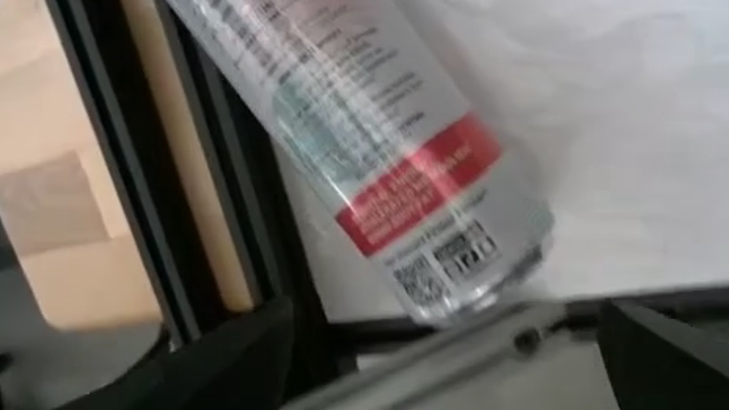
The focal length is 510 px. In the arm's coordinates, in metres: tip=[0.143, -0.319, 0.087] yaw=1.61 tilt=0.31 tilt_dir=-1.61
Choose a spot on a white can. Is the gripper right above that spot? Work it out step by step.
White can: at (305, 35)
Going straight down, the gripper lands at: (478, 243)
Error right in the image: about -0.058 m
Error up in the image: about 0.060 m
Image right, in the arm's axes = (cos(yaw), sin(yaw)) = (cos(1.61), sin(1.61)) = (-0.039, 0.999)
Image up, in the arm's axes = (-sin(yaw), cos(yaw)) = (-0.999, -0.039)
Move = error right * image right + error up * image up = -0.058 * (-0.039, 0.999) + 0.060 * (-0.999, -0.039) = (-0.058, -0.060) m
Goal = tip + move = (0.143, -0.319) + (-0.058, -0.060) = (0.085, -0.379) m
Length of the move = sqrt((-0.058)^2 + (-0.060)^2) = 0.083 m
Lined up (within 0.02 m)? 0.083 >= 0.02, so no
